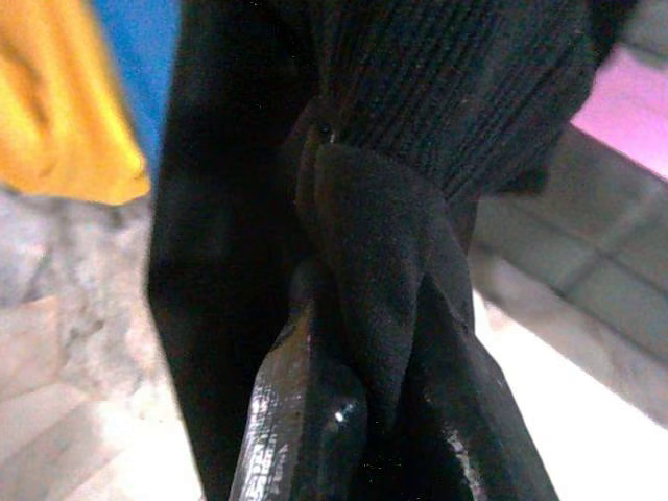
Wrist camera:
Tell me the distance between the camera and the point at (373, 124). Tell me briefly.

Approximately 62 millimeters.

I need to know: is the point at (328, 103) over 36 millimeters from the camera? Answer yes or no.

yes

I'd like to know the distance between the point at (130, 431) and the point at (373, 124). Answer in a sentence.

My estimate is 851 millimeters.

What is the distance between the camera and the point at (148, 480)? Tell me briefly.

About 702 millimeters.

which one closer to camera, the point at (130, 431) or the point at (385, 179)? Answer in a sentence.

I'd say the point at (385, 179).

